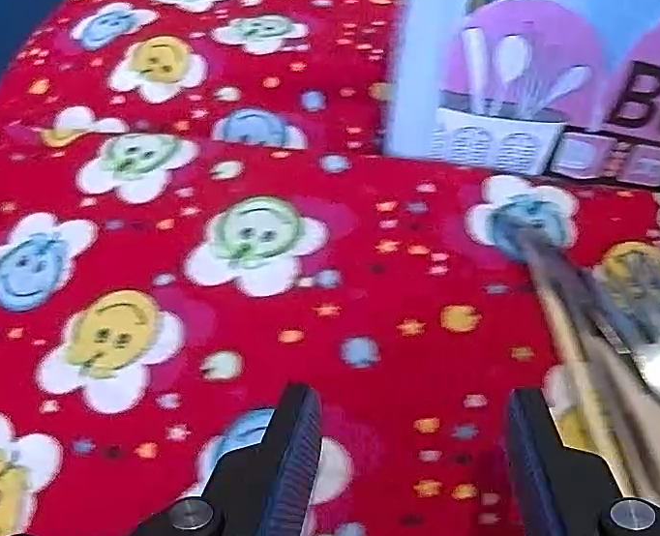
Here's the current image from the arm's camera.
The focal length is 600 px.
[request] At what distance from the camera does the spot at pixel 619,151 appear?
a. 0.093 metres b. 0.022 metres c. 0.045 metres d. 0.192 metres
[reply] d
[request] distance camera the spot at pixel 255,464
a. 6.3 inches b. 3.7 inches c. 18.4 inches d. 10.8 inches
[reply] b
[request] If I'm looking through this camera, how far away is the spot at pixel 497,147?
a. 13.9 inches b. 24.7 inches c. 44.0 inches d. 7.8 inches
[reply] d
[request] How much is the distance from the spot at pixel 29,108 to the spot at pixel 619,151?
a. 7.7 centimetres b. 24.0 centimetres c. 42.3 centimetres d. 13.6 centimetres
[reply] b
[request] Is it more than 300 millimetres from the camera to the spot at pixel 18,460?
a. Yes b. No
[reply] b
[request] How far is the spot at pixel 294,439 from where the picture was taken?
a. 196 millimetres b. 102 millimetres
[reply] b
